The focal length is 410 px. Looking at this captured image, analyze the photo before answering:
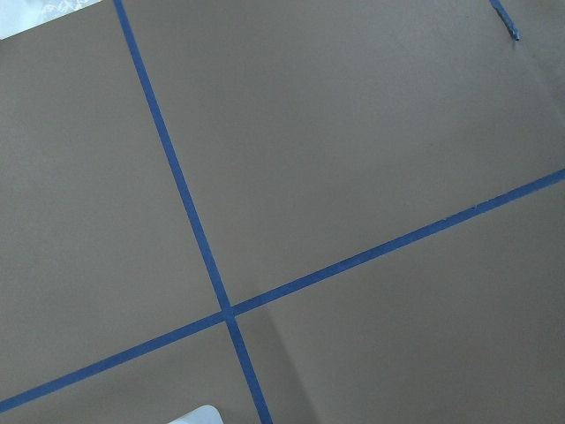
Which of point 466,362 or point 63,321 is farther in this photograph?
point 63,321

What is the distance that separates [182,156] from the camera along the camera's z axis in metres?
0.444

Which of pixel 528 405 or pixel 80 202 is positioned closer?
pixel 528 405

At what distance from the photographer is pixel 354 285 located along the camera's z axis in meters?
0.404

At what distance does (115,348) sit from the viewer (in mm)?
402

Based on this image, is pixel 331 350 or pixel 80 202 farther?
pixel 80 202

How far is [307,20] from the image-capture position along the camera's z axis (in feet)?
1.559

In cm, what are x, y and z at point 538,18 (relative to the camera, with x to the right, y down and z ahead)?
(28.8, -22.1, 46.0)

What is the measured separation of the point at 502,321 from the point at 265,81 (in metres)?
0.346

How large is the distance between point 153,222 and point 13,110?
0.712ft

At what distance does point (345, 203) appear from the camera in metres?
0.423

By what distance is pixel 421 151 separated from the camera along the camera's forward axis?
0.432 meters

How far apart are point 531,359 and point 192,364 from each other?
0.318 metres

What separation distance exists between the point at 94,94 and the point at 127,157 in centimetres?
8.9

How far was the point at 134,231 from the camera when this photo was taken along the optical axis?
42.8cm

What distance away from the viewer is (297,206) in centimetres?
42.6

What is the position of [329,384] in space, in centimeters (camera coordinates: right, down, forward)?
(4.4, 16.0, 38.5)

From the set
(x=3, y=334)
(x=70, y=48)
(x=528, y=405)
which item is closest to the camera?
(x=528, y=405)

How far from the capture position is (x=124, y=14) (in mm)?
490

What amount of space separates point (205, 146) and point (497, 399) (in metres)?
0.379

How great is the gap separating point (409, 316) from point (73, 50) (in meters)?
0.477

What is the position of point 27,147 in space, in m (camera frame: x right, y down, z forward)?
(-0.284, -0.075, 0.456)

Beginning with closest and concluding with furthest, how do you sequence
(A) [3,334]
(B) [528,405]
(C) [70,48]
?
(B) [528,405], (A) [3,334], (C) [70,48]
